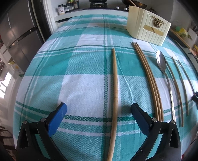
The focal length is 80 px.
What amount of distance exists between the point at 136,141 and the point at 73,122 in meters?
0.100

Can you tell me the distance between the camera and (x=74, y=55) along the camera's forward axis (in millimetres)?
169

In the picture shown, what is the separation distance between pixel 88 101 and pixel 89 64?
7.9 centimetres

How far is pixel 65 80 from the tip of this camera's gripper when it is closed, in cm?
7.2

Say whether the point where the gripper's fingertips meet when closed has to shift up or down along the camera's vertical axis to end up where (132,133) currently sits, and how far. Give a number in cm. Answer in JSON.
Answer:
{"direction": "down", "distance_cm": 4.1}

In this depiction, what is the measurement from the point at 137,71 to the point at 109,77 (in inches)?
2.50

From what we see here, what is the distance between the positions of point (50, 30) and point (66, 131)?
74.8 centimetres

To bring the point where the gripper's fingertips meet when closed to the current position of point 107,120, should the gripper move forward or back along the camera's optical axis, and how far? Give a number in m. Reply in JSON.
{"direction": "back", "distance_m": 0.031}

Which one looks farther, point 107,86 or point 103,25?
point 103,25

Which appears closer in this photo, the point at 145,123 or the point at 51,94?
the point at 145,123

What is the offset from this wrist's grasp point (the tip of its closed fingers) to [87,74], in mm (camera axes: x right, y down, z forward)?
(-20, -48, 10)

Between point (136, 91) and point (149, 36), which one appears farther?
point (149, 36)

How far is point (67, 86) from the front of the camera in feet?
0.420

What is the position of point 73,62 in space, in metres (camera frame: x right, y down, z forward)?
(-0.055, -0.042, 0.157)

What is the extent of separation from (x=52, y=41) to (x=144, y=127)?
34.3 centimetres

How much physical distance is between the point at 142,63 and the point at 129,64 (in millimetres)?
39

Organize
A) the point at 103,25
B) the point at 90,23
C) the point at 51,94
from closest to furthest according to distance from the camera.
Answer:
the point at 51,94
the point at 103,25
the point at 90,23

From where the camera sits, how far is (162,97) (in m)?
0.112

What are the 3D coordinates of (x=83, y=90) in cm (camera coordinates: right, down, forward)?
(-2.4, 1.4, 12.4)

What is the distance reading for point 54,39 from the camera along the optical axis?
0.231 m

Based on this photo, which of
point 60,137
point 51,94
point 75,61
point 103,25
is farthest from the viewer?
point 103,25

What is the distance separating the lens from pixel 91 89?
12.4 centimetres

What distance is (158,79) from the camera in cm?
13.4

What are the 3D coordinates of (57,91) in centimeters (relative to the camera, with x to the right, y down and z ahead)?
(-7.2, 1.7, 12.2)

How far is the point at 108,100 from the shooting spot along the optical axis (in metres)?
0.115

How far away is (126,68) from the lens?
148mm

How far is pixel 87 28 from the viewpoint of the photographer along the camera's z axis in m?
0.264
